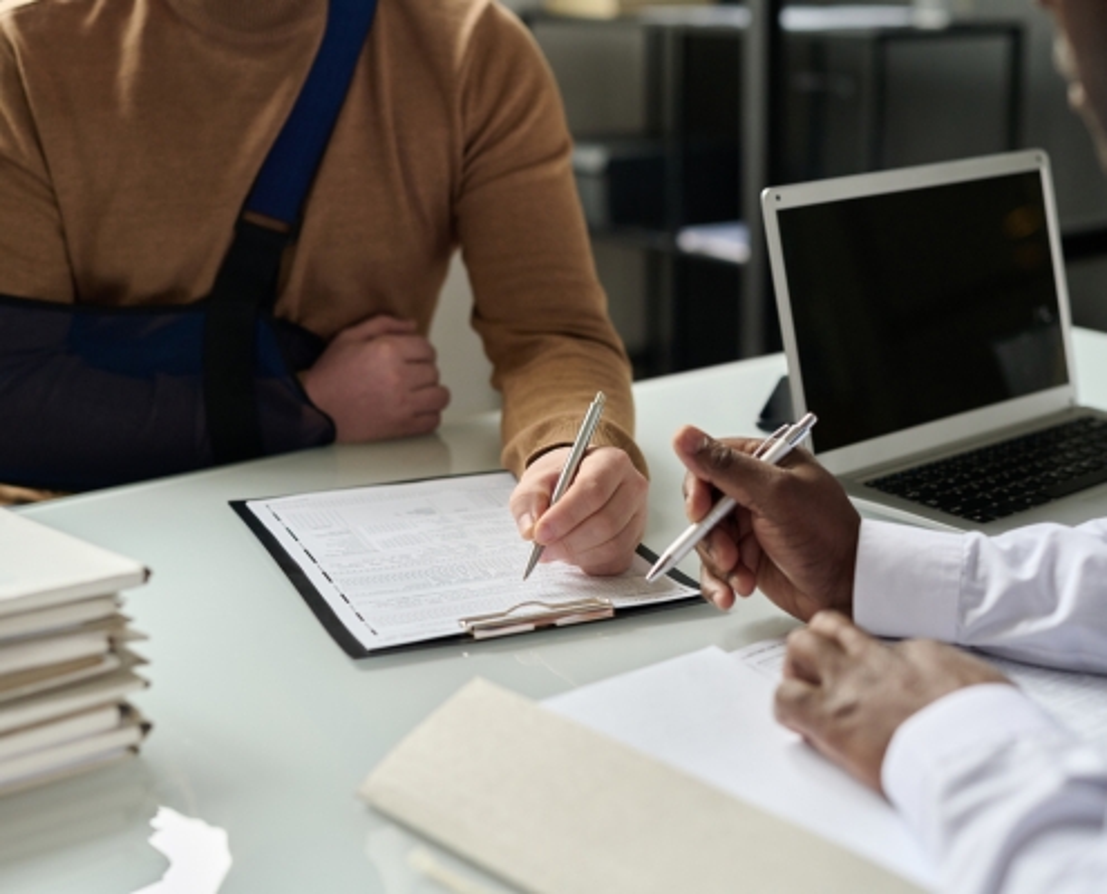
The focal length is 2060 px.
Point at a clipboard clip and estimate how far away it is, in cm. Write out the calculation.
Position in the image: (537, 617)
Endpoints: (461, 626), (613, 606)
Apparent span = √((613 - 461)² + (626 - 606)²) = 153 px
True span ≈ 9.7 cm
Depth = focal length · true span / apparent span = 2060 · 9.7 / 153 = 130.6 cm
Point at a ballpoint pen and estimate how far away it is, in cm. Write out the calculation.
Position in the image: (571, 465)
Endpoints: (524, 579), (602, 392)
Apparent span = √((602 - 524)² + (579 - 392)²) = 203 px
True span ≈ 13.9 cm
Depth = focal length · true span / apparent span = 2060 · 13.9 / 203 = 141.1 cm
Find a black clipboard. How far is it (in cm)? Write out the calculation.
Position in the image: (446, 640)
Endpoints: (280, 568), (701, 604)
Apparent span = √((701 - 280)² + (604 - 568)²) = 423 px
True span ≈ 26.9 cm
Depth = focal length · true span / apparent span = 2060 · 26.9 / 423 = 131.0 cm
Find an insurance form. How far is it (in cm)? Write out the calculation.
Position in the image: (423, 562)
Endpoints: (240, 512), (696, 593)
Apparent span = √((696 - 240)² + (593 - 512)²) = 463 px
True span ≈ 31.2 cm
Depth = focal length · true span / apparent span = 2060 · 31.2 / 463 = 138.8 cm
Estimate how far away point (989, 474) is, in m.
1.570
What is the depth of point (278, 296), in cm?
175.4
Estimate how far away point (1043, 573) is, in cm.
127.2
